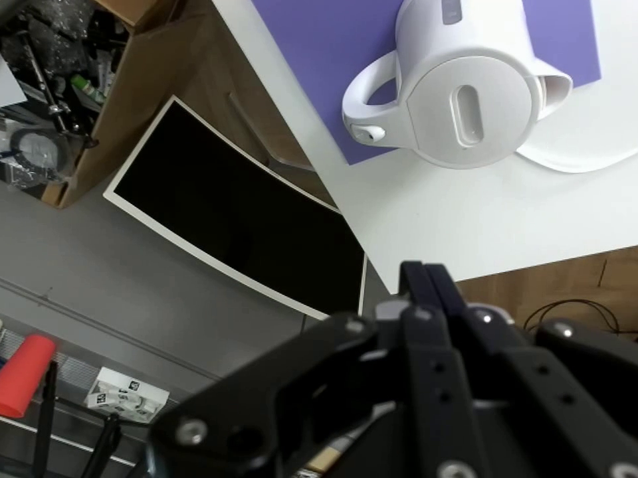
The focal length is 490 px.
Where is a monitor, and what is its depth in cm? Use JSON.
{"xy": [235, 206], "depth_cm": 130.5}
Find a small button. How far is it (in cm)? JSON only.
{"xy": [369, 135], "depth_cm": 44.3}
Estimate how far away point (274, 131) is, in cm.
151.0
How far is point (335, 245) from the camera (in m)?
1.48
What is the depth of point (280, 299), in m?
1.25
